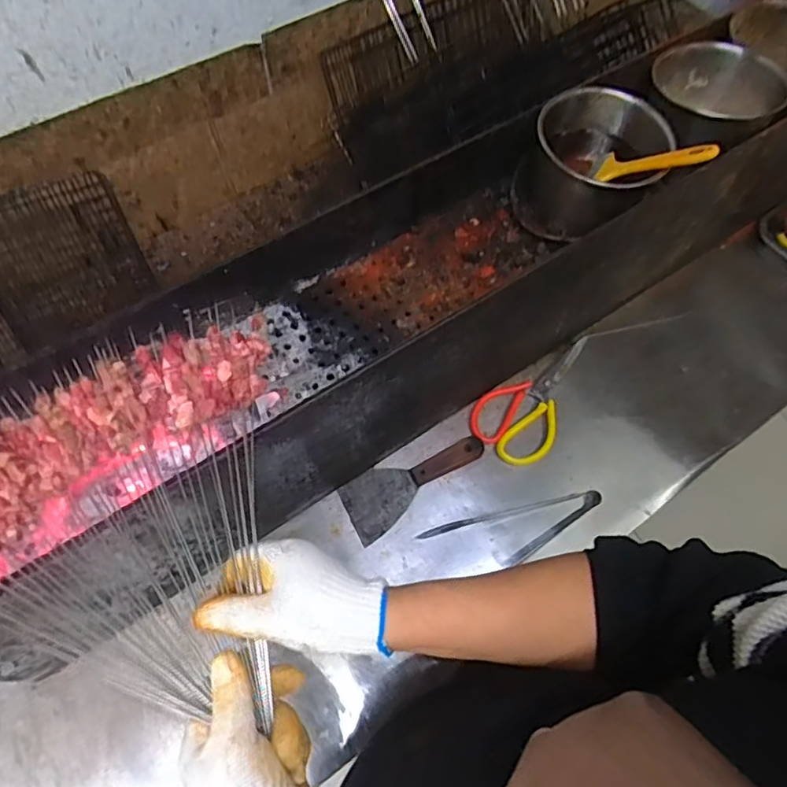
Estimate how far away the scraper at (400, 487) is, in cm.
75.7
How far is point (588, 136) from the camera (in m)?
0.669
